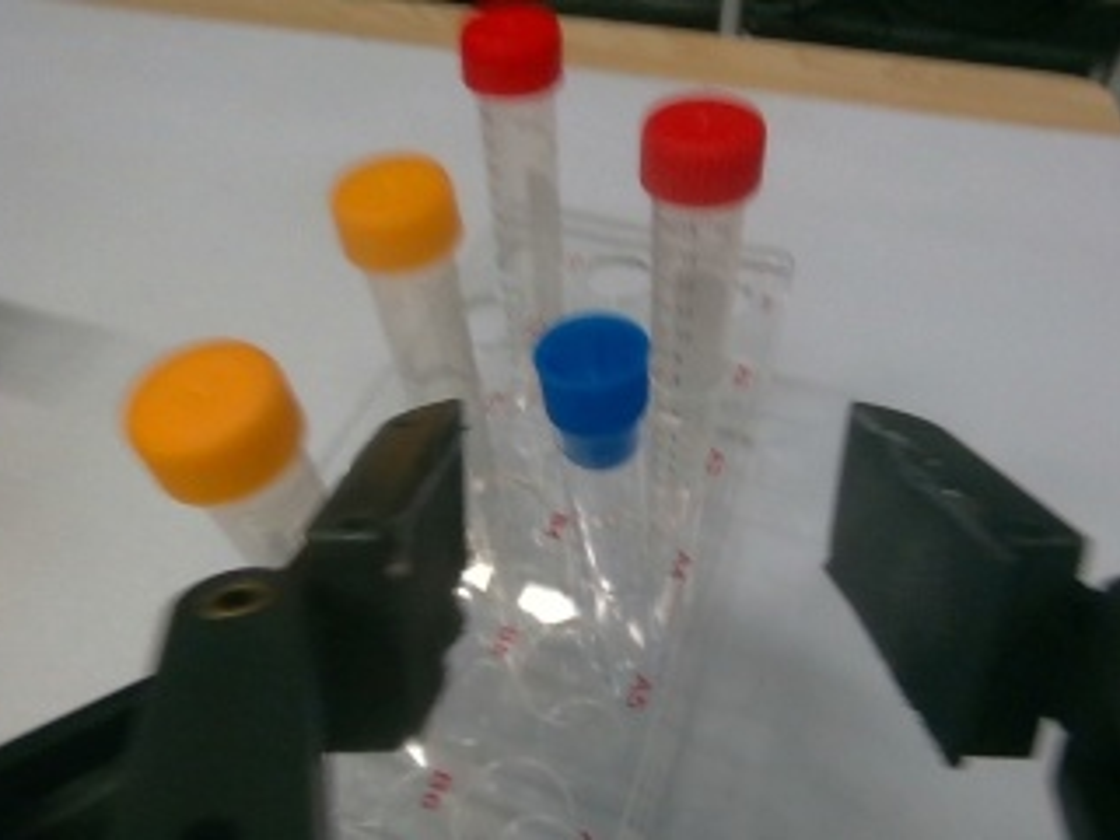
1. Tell me if the orange cap at 215,418 is up or down from the red cap at 705,141 in this photo.
down
2. Looking at the frame, which way is the blue cap at 589,355 from the red cap at 705,141, up or down?
down
3. In the wrist camera image, does the blue cap at 589,355 need to be moved right or left to be at the orange cap at 215,418?
left
4. Would a person carrying the orange cap at 215,418 over to the red cap at 705,141 have to move it toward the right or the left side of the photo?
right
5. Please say whether the orange cap at 215,418 is too wide for gripper fingers that open to 0.9 cm.
yes
